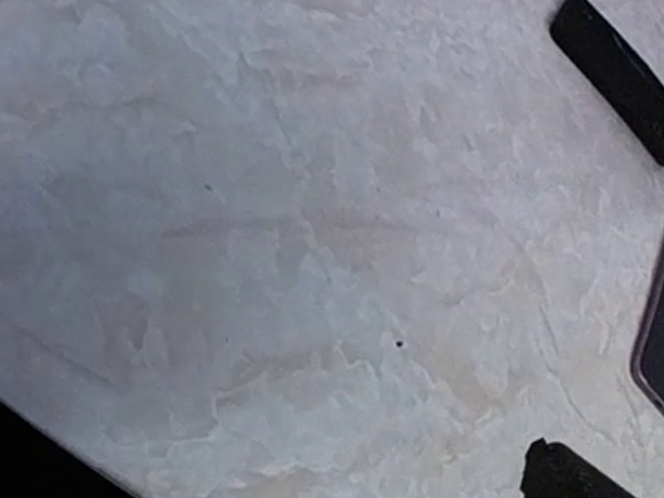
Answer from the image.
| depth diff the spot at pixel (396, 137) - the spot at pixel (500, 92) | -6cm. |
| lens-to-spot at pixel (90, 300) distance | 24cm. |
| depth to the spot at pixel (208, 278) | 27cm. |
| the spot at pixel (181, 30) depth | 30cm. |
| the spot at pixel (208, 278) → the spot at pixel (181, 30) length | 13cm. |
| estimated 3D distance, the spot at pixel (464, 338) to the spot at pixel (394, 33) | 18cm. |
